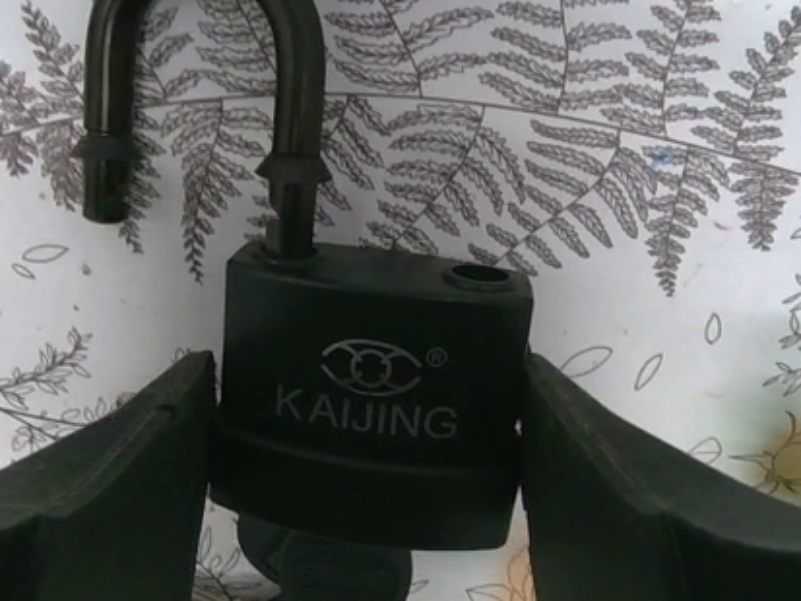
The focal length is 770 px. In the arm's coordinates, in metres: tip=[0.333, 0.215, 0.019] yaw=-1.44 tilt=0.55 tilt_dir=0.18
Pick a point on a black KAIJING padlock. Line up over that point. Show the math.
Black KAIJING padlock: pixel (371, 386)
Where the gripper would land: (367, 372)
Gap right in the picture ≈ 0.001 m
Gap up in the picture ≈ 0.007 m
Picture right, in the arm's axes = (cos(yaw), sin(yaw)) = (cos(-1.44), sin(-1.44)) = (0.130, -0.991)
Picture up, in the arm's axes = (-sin(yaw), cos(yaw)) = (0.991, 0.130)
Move = gap right · picture right + gap up · picture up = 0.001 · (0.130, -0.991) + 0.007 · (0.991, 0.130) = (0.007, 0.000) m
New position = tip + move = (0.333, 0.215) + (0.007, 0.000) = (0.340, 0.215) m
Distance to move = √(0.007² + 0.000²) = 0.007 m
Lined up before moving (within 0.02 m)? 0.007 < 0.02, so yes
